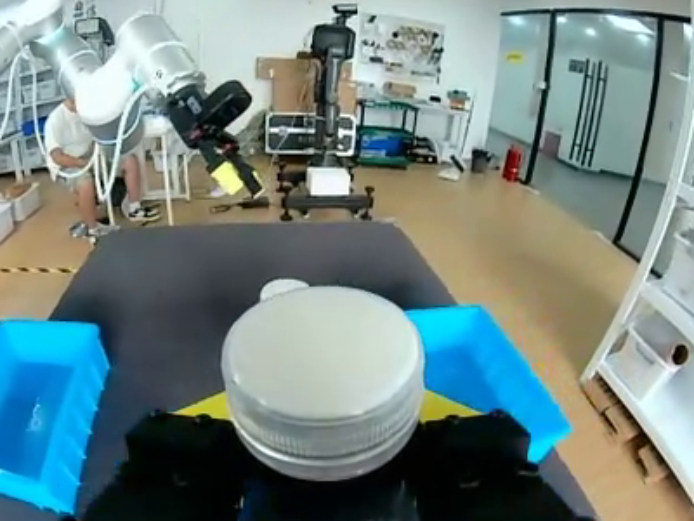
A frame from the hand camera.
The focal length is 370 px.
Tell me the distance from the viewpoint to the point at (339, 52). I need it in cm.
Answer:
223.2 centimetres
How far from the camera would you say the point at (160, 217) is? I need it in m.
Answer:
2.433 metres
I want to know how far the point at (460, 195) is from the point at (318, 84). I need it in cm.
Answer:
175.1 centimetres
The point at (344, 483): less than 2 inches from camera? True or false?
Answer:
false
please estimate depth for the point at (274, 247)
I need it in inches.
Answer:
28.3 inches
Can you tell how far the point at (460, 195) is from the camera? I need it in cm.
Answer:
340.3 centimetres
